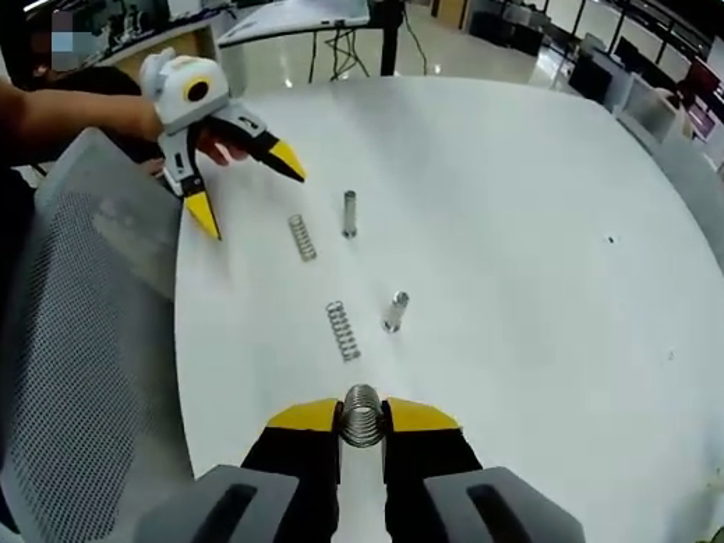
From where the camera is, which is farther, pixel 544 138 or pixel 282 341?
pixel 544 138

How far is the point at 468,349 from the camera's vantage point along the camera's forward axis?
254mm

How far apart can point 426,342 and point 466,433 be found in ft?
0.300

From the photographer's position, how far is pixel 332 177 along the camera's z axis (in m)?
0.361

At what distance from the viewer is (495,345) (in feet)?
0.842

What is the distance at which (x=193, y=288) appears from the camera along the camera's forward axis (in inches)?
10.87

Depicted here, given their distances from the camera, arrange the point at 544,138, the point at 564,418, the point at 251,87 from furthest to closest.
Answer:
1. the point at 251,87
2. the point at 544,138
3. the point at 564,418

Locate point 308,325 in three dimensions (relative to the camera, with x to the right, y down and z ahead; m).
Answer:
(-0.048, 0.049, 0.262)

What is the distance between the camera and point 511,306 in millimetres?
279

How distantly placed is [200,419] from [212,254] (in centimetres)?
17.6

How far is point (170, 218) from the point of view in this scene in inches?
13.02

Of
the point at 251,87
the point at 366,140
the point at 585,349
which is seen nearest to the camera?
the point at 585,349

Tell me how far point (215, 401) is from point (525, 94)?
0.874m

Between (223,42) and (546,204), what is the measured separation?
1.945ft

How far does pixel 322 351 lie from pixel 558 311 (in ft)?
0.845

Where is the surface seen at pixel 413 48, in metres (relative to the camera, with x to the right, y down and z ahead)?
(0.610, -2.523, 2.610)

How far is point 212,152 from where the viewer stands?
30.4 centimetres

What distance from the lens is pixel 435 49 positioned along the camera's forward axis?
8.931 ft

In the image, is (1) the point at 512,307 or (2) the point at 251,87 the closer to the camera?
(1) the point at 512,307

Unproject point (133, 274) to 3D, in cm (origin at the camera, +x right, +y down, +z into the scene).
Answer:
(-25.4, 0.3, 25.7)

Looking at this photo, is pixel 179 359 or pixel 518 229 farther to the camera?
pixel 518 229

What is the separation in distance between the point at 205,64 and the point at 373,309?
0.281 m

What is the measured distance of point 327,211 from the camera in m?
0.330
